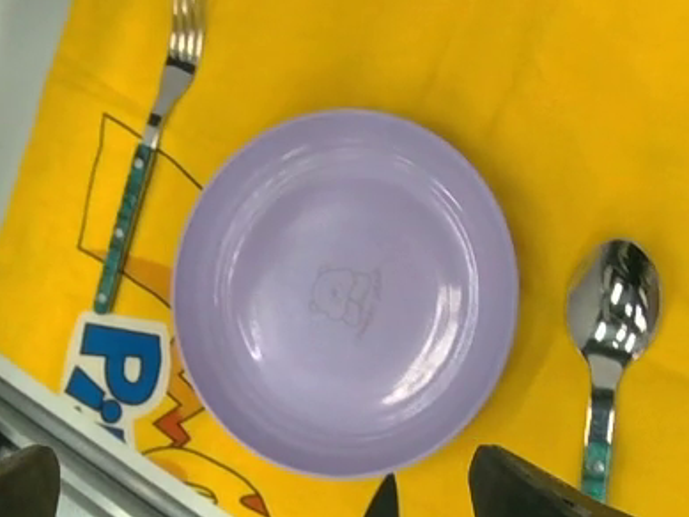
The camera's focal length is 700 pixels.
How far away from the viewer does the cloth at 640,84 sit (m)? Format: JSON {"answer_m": 0.328}
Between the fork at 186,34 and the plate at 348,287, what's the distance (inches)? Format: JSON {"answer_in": 7.5}
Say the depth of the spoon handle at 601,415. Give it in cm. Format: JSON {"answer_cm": 34.1}
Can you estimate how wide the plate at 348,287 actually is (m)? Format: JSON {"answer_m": 0.197}
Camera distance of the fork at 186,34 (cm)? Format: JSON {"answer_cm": 43.0}
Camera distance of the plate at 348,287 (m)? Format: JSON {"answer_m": 0.394}
